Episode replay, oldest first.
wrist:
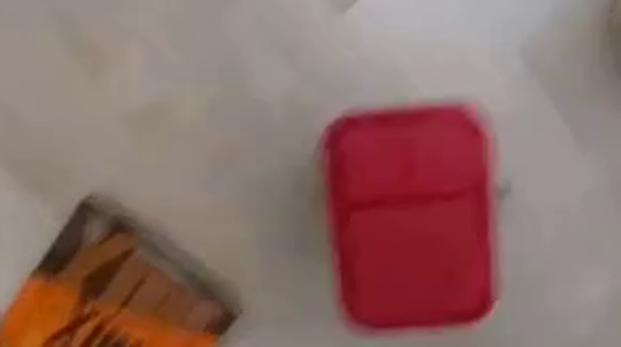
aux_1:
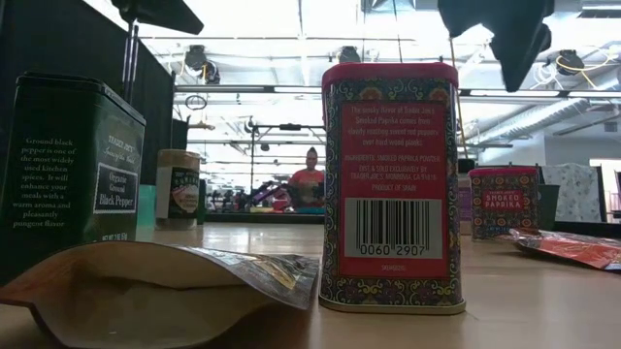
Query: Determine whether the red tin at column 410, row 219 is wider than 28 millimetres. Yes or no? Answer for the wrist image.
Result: yes
